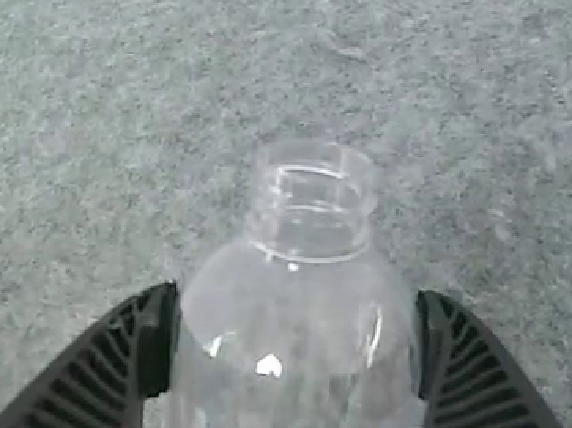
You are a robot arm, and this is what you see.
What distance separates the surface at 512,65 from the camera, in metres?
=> approx. 0.273 m
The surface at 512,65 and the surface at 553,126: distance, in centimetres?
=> approx. 3.3 cm
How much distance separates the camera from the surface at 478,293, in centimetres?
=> approx. 23.5 cm
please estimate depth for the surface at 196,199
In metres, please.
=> approx. 0.288 m
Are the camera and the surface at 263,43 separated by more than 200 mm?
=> yep
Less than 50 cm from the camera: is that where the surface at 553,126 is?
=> yep
